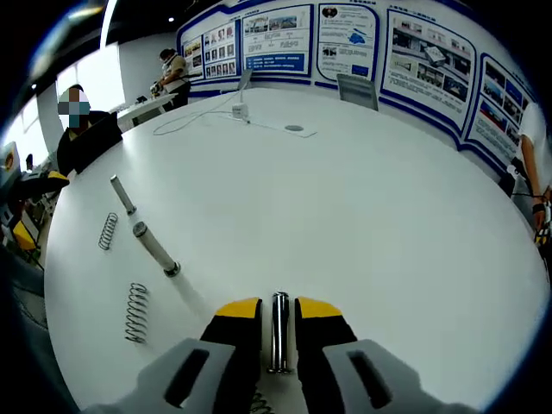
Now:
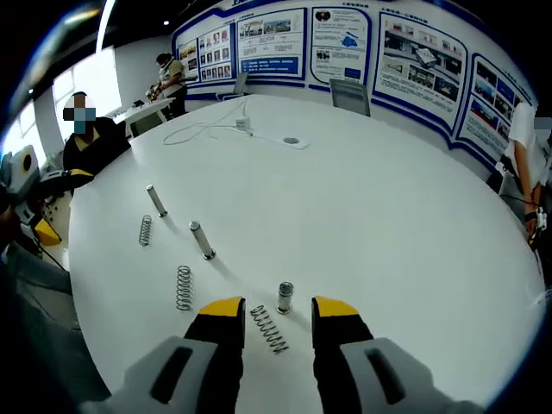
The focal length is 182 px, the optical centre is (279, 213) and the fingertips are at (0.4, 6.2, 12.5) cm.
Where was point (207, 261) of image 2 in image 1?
[168, 278]
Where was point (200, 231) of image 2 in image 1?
[150, 239]
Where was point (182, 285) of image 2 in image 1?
[134, 307]
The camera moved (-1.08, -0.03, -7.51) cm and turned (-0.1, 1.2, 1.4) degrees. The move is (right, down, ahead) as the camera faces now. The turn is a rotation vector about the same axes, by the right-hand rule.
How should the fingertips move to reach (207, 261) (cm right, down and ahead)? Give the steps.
In image 1: (168, 278)
Lens distortion: too large to triangulate
Depth by eye ≈ 20.3 cm
Right of the camera ≈ -8.7 cm
Down from the camera ≈ 5.8 cm
From the fingertips = (right, down, depth) - fingertips = (-8.7, 5.8, 20.3) - (0.4, 6.2, 12.5) = (-9.1, -0.4, 7.8) cm
Would closing now pinch that exact spot? no
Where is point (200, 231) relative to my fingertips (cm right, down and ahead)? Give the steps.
In image 1: (150, 239)
Lens distortion: too large to triangulate
Depth by eye ≈ 17.3 cm
Right of the camera ≈ -8.1 cm
Down from the camera ≈ 1.8 cm
From the fingertips = (right, down, depth) - fingertips = (-8.1, 1.8, 17.3) - (0.4, 6.2, 12.5) = (-8.5, -4.4, 4.8) cm
Would closing now pinch that exact spot? no
